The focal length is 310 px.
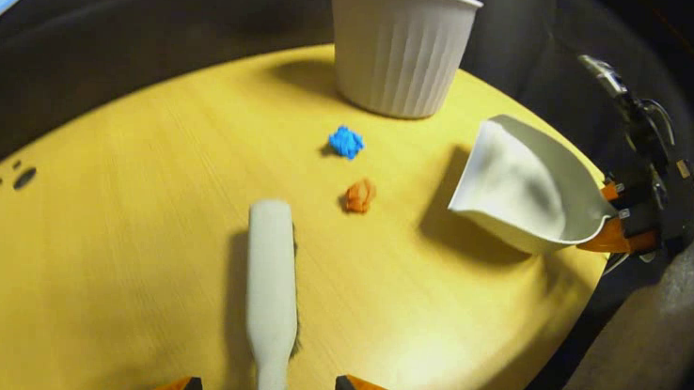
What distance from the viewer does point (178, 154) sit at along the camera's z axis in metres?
0.34

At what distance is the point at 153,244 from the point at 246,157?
0.16 meters

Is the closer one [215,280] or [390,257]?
[215,280]

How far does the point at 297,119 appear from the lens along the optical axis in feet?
1.34

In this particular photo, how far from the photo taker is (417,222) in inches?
12.44

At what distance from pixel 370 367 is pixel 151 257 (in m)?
0.23

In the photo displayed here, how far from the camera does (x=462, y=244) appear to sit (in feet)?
1.00

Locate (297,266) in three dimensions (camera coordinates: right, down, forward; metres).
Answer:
(-0.043, 0.073, 0.260)

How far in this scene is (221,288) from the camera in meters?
0.23

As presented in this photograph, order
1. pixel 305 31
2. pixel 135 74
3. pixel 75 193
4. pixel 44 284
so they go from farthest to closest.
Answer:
1. pixel 305 31
2. pixel 135 74
3. pixel 75 193
4. pixel 44 284

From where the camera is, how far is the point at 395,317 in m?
0.24

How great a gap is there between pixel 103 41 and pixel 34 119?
20.4 cm

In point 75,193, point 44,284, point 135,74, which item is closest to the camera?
point 44,284

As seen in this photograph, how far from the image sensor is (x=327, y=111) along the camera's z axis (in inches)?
17.00

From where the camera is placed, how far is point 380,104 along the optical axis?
1.403ft

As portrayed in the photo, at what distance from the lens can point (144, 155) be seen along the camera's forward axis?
0.33 metres

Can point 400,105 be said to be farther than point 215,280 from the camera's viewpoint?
Yes

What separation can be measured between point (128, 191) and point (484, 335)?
426mm

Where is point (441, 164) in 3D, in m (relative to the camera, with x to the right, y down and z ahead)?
(0.126, -0.048, 0.386)

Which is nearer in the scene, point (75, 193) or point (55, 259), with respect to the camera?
point (55, 259)

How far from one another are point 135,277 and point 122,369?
10.2 centimetres

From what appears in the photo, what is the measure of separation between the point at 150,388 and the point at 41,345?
141 mm

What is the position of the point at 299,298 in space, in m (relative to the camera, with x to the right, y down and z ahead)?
(-0.038, 0.099, 0.239)
